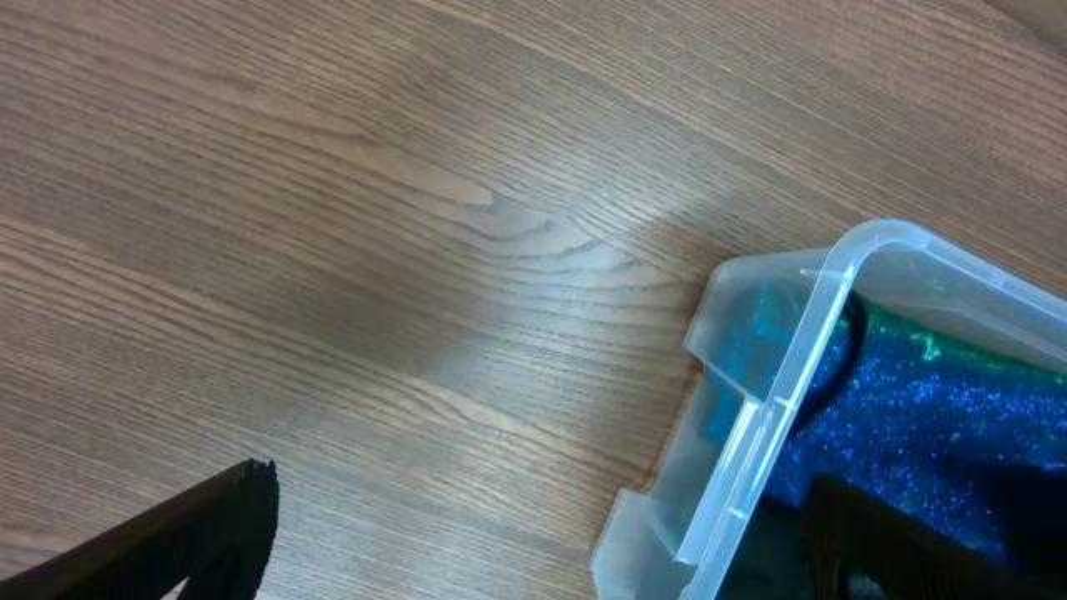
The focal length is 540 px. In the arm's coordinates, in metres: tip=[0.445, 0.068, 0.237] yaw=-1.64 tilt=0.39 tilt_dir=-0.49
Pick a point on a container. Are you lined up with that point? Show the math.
Container: pixel (969, 307)
Where the gripper would land: (469, 318)
Offset right in the picture ~ 0.242 m
Offset up in the picture ~ 0.018 m
Picture right, in the arm's axes = (cos(yaw), sin(yaw)) = (cos(-1.64), sin(-1.64)) = (-0.069, -0.998)
Picture up, in the arm's axes = (-sin(yaw), cos(yaw)) = (0.998, -0.069)
Move = offset right * picture right + offset up * picture up = 0.242 * (-0.069, -0.998) + 0.018 * (0.998, -0.069) = (0.001, -0.243) m
Target = tip + move = (0.445, 0.068) + (0.001, -0.243) = (0.446, -0.175) m
Length of the move = sqrt(0.001**2 + (-0.243)**2) = 0.243 m
Lined up (within 0.02 m)? 0.243 >= 0.02, so no
